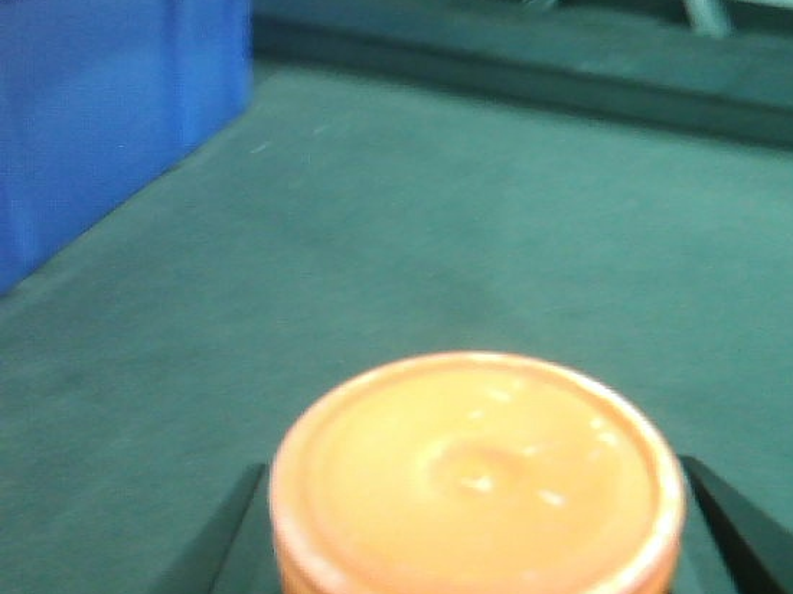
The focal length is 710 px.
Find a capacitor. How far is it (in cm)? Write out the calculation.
Pixel: (476, 496)
Endpoints: (271, 517), (685, 517)
Span in the image = 685 − 271 = 414 px
Actual span ≈ 4.5 cm
Depth = focal length × actual span ÷ span in the image = 710 × 4.5 ÷ 414 = 7.7 cm
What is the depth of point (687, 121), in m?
0.755
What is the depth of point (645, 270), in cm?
52.1
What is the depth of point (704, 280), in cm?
51.9
